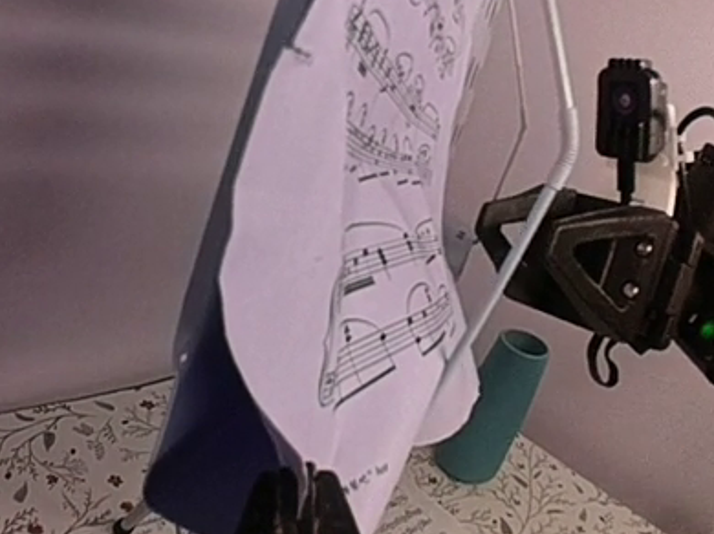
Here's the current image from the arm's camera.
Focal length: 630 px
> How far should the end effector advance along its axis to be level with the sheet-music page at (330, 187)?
Something like 1.1 inches.
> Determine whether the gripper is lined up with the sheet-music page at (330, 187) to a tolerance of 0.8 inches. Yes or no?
no
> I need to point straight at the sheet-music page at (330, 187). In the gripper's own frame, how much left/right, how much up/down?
It's 0.2 inches to the right and 1.7 inches up in the gripper's frame.
